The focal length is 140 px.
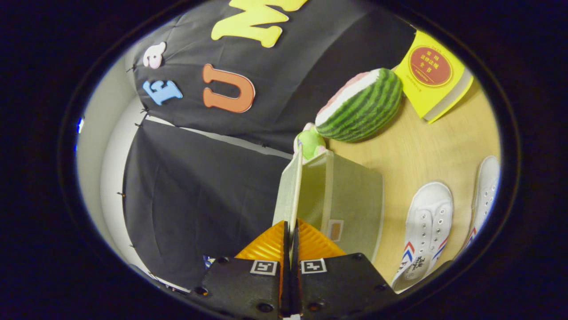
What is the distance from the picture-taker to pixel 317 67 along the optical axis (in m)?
0.401

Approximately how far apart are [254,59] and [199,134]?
794mm

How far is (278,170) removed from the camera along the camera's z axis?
1.040 metres

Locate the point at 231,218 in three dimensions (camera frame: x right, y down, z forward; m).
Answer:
(-0.388, 0.451, 0.857)

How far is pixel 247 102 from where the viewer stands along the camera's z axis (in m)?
0.646

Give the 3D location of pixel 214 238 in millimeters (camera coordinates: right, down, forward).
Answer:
(-509, 604, 752)

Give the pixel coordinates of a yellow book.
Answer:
[432, 73]

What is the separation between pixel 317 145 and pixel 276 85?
1.124ft

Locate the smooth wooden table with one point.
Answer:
(417, 146)

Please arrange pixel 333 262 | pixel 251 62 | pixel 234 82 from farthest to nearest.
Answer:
pixel 234 82 > pixel 251 62 > pixel 333 262

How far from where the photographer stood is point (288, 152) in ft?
3.567

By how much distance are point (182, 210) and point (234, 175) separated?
1.660ft

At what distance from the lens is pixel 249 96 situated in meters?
0.605

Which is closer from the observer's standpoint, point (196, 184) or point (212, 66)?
point (212, 66)

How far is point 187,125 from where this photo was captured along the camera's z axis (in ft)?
2.984

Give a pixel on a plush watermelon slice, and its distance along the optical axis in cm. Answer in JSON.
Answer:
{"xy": [362, 104], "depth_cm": 24.1}

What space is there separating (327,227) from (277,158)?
0.907 meters

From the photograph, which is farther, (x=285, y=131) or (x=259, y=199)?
(x=259, y=199)

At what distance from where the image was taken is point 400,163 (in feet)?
0.780

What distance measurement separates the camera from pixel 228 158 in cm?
95.5
